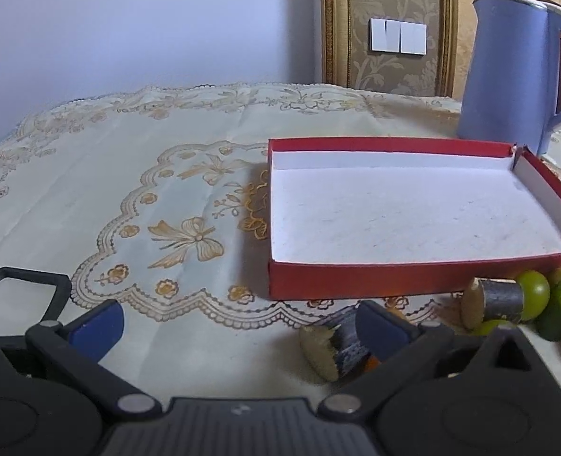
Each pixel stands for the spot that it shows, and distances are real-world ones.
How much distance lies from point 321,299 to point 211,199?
0.498 ft

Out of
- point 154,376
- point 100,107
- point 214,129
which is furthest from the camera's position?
point 100,107

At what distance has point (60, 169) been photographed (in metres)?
0.39

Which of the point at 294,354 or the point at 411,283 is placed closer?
the point at 294,354

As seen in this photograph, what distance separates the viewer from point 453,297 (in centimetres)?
22.8

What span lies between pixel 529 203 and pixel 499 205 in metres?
0.05

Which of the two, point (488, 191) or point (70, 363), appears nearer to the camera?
point (70, 363)

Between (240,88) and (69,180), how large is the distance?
1.313 feet

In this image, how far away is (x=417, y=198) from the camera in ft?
1.07

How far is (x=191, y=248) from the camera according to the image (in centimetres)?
26.9

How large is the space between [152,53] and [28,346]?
97.7 cm

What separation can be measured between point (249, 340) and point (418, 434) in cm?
16.0

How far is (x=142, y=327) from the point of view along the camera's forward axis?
0.673 ft

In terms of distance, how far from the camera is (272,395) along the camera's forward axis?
17.2 centimetres

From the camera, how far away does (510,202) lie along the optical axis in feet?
1.06

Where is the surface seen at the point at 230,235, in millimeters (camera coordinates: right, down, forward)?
(-40, 6, 281)

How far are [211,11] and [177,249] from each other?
0.82 meters

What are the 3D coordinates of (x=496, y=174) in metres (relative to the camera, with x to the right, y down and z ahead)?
(0.266, -0.062, 0.368)

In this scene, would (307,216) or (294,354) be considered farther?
(307,216)

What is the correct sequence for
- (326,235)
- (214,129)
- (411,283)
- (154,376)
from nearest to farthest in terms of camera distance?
(154,376)
(411,283)
(326,235)
(214,129)

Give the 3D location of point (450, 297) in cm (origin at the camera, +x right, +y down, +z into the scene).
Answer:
(12.2, 5.0, 22.8)

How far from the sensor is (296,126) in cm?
48.0

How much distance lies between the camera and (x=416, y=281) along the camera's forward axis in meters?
0.22
